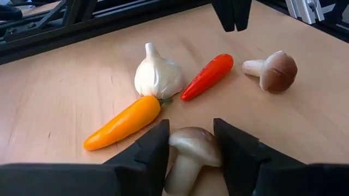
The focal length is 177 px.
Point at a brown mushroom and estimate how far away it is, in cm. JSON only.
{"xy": [275, 71], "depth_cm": 11.1}
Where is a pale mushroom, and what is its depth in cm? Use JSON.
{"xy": [190, 155], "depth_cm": 8.3}
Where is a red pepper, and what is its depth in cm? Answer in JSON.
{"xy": [207, 76], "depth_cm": 12.9}
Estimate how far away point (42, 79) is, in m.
0.17
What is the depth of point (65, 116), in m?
0.13
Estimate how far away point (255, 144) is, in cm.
7.1
